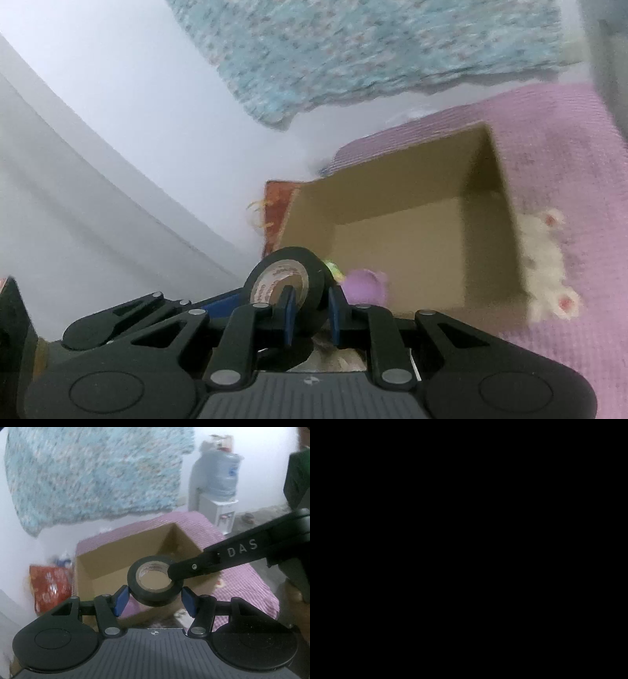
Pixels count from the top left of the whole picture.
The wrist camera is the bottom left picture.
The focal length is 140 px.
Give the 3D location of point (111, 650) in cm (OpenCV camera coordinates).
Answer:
(-1.8, 3.9, 4.8)

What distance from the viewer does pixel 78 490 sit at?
0.778 meters

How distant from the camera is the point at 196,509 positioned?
4.120ft

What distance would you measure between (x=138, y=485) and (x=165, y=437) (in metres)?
0.400

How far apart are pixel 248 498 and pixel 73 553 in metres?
1.878

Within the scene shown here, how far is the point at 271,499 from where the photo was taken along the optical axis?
1534 mm

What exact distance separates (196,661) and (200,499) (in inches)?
50.35

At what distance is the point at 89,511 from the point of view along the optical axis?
35.70 inches

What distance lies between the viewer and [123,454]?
2.438 feet

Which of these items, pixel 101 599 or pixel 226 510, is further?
pixel 226 510

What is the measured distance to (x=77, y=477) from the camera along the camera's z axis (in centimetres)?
72.1

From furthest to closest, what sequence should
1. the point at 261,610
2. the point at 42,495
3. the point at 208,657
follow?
the point at 42,495, the point at 261,610, the point at 208,657

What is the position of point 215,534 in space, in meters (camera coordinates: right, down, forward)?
(0.232, -0.075, 0.533)

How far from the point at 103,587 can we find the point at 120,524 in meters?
0.769

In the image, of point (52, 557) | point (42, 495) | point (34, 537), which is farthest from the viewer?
point (52, 557)

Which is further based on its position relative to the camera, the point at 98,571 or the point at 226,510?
the point at 226,510

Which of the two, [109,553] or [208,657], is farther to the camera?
[109,553]

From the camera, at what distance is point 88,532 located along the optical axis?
102.2 cm

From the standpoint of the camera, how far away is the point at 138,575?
146 mm

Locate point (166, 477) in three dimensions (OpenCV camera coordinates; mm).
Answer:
(82, -551, 949)

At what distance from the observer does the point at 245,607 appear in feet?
0.252

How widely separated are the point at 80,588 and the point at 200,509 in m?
1.173

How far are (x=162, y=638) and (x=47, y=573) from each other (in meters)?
0.928
